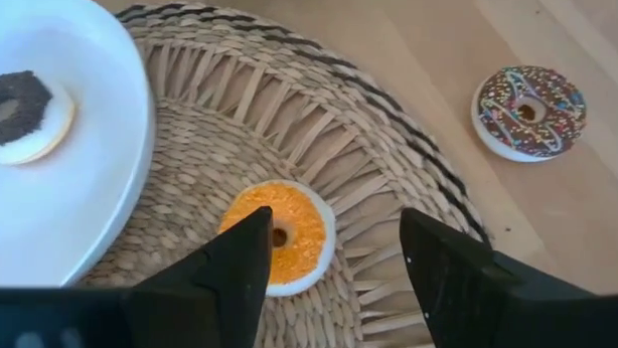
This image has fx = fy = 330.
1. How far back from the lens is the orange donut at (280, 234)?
13.5 cm.
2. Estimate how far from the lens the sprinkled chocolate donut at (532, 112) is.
15.2 cm.
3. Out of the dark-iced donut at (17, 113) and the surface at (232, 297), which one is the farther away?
The dark-iced donut at (17, 113).
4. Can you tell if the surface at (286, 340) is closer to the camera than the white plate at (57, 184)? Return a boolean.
True
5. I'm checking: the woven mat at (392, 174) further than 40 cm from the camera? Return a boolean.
False
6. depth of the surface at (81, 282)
16.2 cm.
